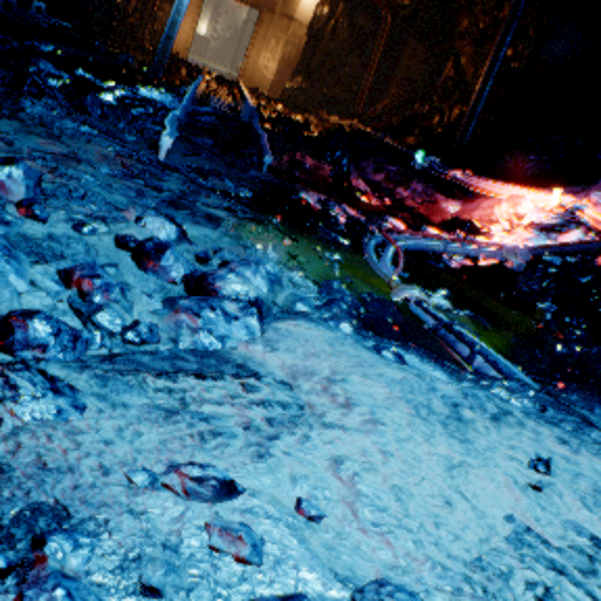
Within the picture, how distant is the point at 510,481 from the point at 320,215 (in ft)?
11.7

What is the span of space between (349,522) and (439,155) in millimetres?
11337

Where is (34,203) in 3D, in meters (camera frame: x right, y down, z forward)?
(-0.93, -0.33, 2.33)

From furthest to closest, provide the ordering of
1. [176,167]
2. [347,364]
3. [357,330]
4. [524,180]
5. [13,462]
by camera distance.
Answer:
[524,180] → [176,167] → [357,330] → [347,364] → [13,462]

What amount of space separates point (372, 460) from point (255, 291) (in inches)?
40.0

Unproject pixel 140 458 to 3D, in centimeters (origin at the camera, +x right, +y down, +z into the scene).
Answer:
(-29, 28, 116)

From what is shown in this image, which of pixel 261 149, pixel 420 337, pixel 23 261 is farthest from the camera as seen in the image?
pixel 261 149

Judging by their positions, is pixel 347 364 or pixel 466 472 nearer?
pixel 466 472

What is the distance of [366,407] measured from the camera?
1.81m

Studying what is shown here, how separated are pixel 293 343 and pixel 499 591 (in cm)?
113

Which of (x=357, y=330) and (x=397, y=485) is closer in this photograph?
(x=397, y=485)

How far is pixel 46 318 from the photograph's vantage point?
150 centimetres

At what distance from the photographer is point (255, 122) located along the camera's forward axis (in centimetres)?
835

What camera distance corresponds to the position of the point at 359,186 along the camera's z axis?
7866 mm

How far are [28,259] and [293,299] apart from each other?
3.57 ft

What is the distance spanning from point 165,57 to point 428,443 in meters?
11.2

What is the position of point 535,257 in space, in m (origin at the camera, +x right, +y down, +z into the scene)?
(1.75, -0.26, 5.56)

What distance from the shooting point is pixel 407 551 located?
3.90 ft

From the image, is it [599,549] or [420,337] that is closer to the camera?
[599,549]

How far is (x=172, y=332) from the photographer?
1939 millimetres

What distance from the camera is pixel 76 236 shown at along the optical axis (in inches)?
93.8

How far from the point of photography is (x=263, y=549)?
102 cm

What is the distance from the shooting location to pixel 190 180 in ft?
14.0
